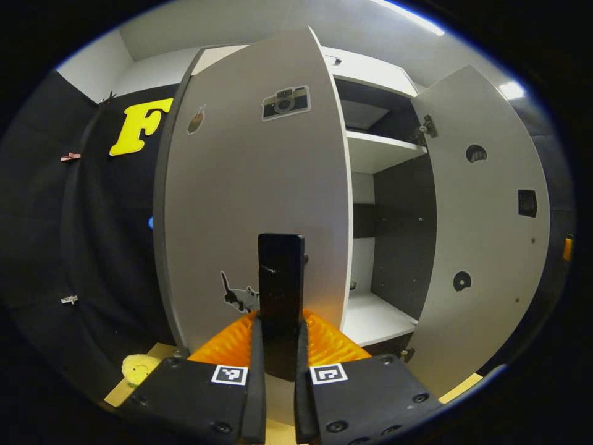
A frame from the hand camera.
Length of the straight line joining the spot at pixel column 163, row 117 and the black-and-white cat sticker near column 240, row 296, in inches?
~32.9 in

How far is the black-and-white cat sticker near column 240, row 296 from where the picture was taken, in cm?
Roughly 19.3 cm from the viewpoint.

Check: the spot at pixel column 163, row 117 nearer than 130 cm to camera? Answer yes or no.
Yes.

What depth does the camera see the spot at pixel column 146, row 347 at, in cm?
I'd estimate 54.3 cm.

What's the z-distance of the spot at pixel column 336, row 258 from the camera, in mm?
I'd say 146 mm.

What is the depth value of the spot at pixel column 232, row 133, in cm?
It's roughly 19.4 cm from the lens.

